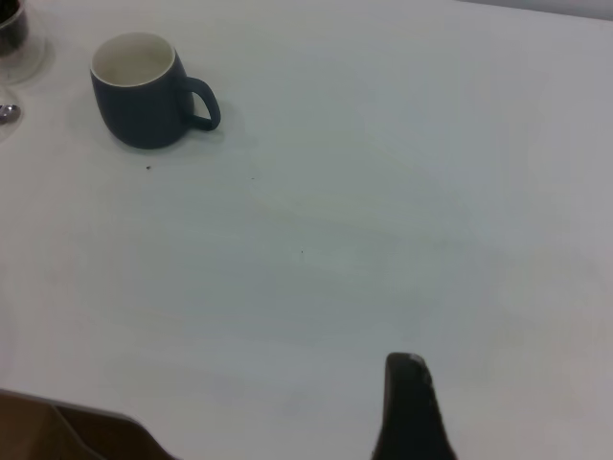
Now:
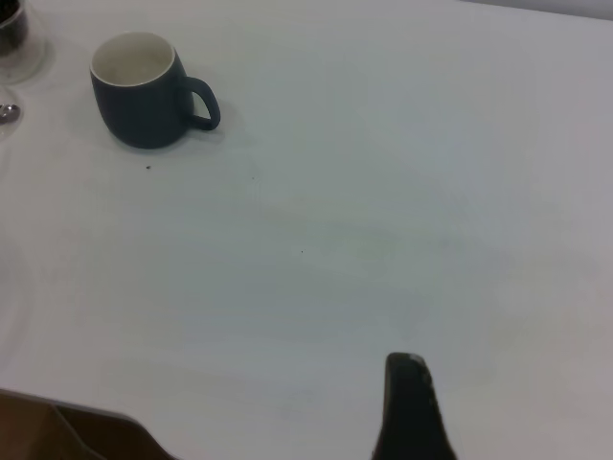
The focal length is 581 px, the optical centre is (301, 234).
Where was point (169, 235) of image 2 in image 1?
[169, 235]
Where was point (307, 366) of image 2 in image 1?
[307, 366]
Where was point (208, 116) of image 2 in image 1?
[208, 116]
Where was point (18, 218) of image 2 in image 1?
[18, 218]
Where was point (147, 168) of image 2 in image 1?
[147, 168]
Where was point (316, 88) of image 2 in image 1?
[316, 89]
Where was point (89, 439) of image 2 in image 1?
[89, 439]
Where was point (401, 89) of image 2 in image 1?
[401, 90]
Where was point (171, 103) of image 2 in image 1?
[172, 103]
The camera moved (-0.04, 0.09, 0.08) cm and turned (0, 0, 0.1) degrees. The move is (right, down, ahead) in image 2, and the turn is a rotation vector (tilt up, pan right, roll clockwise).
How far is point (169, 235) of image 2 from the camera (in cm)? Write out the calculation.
In image 1: (169, 235)
Lens distortion: small
Corrected for the turn = (169, 235) rotated by (0, 0, -0.1) degrees = (169, 235)
Disparity in x = 169 - 169 = 0 px, too small to triangulate
Depth by eye ≈ 55.3 cm
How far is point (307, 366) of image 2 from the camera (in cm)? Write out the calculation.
In image 1: (307, 366)
Lens distortion: small
Corrected for the turn = (307, 366) rotated by (0, 0, -0.1) degrees = (307, 366)
Disparity in x = 307 - 307 = 0 px, too small to triangulate
Depth by eye ≈ 48.3 cm
